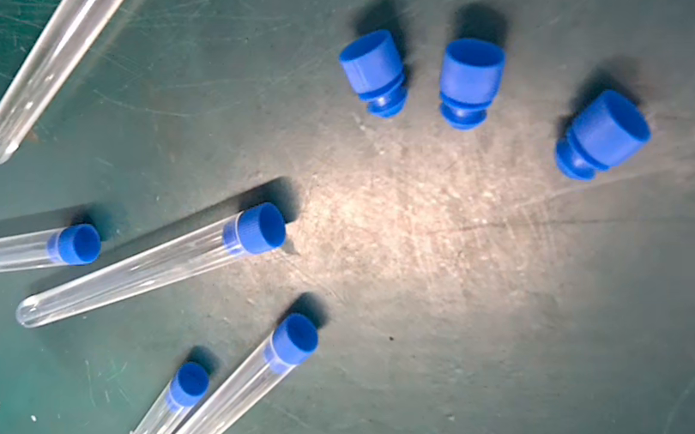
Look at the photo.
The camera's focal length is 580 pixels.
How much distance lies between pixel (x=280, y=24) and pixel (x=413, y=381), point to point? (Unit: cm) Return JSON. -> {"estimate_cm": 13.3}
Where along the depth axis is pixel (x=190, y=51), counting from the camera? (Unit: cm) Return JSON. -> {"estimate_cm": 18.4}
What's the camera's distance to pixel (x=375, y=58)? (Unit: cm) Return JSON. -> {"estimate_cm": 15.4}
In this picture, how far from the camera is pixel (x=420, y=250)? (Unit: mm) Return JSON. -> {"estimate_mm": 197}
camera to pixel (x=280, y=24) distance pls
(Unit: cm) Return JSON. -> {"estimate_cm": 17.1}
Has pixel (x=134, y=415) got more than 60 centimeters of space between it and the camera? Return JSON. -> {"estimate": false}
